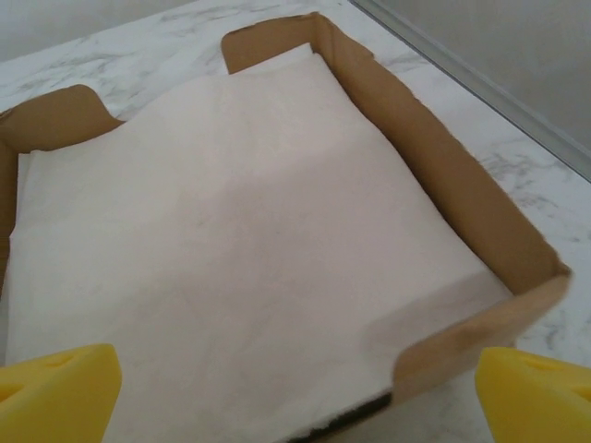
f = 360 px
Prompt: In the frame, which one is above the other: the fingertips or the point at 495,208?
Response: The point at 495,208.

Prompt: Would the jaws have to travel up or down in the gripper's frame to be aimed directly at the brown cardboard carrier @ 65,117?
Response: Up.

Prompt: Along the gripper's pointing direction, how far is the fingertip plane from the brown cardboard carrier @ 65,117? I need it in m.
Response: Roughly 0.152 meters.

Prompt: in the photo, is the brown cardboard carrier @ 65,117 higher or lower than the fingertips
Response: Higher.

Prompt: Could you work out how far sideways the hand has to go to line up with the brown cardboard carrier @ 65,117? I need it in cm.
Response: Left 14.1 centimeters.

